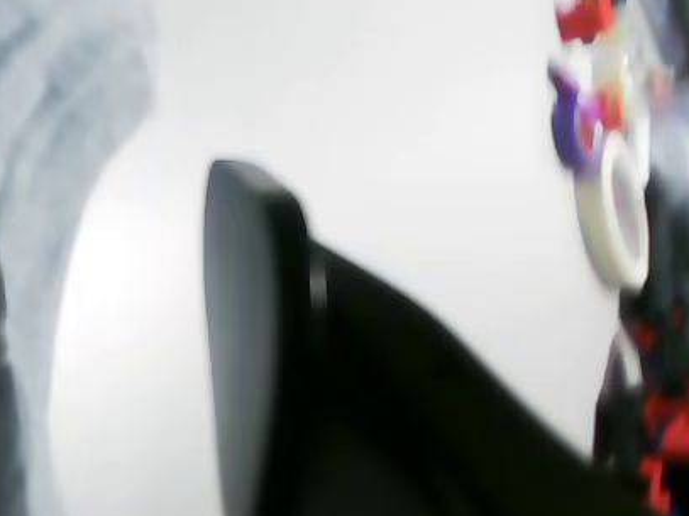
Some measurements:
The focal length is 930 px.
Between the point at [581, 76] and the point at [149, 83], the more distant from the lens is the point at [581, 76].
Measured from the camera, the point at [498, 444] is 8 cm away.
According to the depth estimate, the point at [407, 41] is 51 cm from the camera.
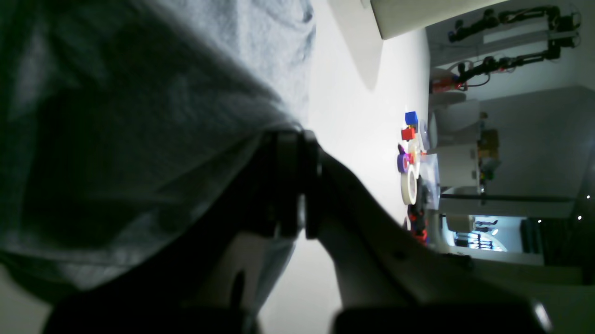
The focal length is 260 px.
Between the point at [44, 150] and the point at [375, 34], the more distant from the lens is the point at [375, 34].
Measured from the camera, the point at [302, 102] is 29 cm away.
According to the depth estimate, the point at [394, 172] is 74 cm from the camera.
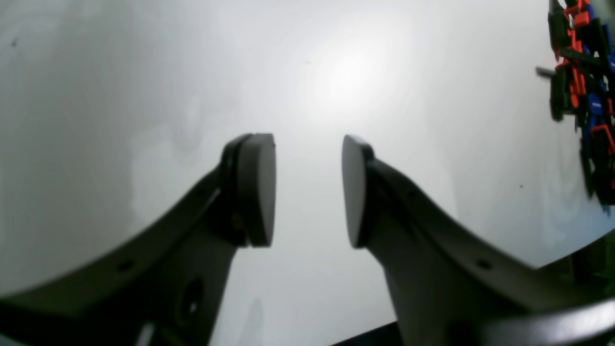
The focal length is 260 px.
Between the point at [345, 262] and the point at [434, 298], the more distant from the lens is the point at [345, 262].
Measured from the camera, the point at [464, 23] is 39 cm away.
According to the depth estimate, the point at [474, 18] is 40 cm from the camera.
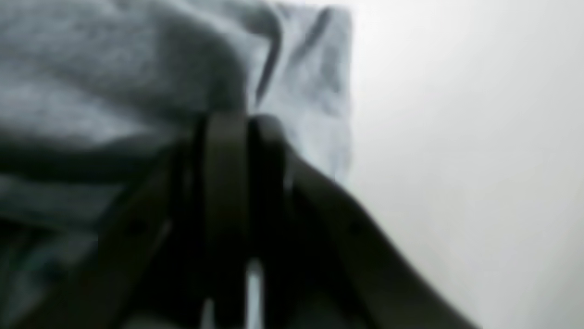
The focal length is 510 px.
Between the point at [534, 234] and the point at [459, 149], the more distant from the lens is the point at [534, 234].
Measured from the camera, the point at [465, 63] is 32 cm away.
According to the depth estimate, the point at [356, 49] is 26 cm from the camera.
